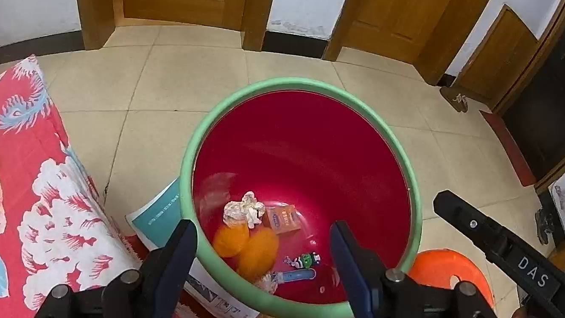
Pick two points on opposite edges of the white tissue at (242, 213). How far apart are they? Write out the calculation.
Actual span ~ 7.0 cm
Edge pixels: (225, 223), (262, 203)
Span in the image = sqrt((262 - 225)**2 + (223 - 203)**2) = 42 px
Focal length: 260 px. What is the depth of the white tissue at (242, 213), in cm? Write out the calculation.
Distance = focal length * actual span / span in the image = 260 * 7.0 / 42 = 43.3 cm
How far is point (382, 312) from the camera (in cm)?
6.3
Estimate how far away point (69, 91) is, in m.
0.90
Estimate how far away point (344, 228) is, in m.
0.11
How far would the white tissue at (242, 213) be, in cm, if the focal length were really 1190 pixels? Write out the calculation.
Distance = focal length * actual span / span in the image = 1190 * 7.0 / 42 = 198.3 cm
